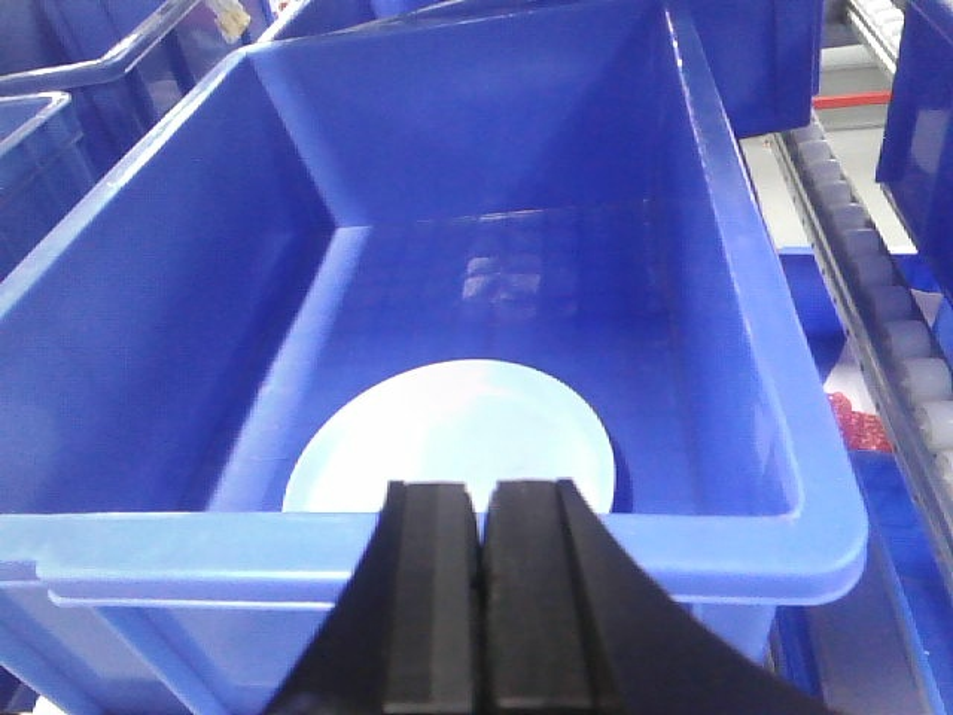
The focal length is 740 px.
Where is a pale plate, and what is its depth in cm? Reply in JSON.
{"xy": [447, 440], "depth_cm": 44.6}
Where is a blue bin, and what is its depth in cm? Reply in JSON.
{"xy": [745, 283], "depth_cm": 27.9}
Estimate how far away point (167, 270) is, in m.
0.471
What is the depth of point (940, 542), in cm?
39.4
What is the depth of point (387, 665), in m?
0.073
